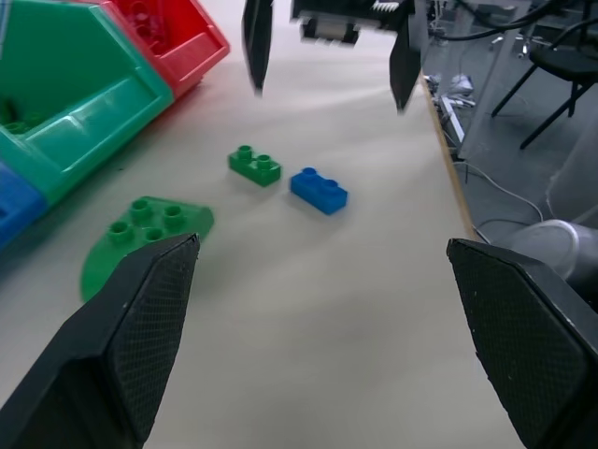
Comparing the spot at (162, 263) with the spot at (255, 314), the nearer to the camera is the spot at (162, 263).
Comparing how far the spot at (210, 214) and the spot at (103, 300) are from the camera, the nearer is the spot at (103, 300).
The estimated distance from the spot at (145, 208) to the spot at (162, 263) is 3.7 inches.
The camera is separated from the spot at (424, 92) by 13.4 inches.
